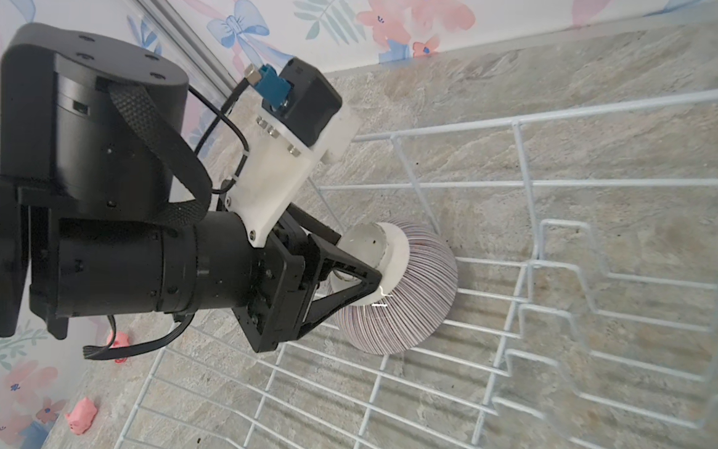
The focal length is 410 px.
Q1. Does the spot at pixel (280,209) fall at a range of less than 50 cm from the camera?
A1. Yes

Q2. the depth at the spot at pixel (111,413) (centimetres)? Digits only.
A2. 50.5

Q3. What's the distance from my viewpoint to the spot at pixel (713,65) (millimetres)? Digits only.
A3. 360

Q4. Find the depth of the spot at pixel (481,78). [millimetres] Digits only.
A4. 475

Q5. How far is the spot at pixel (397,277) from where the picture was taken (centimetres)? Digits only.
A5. 30.0

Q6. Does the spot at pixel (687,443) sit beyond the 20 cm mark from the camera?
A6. Yes

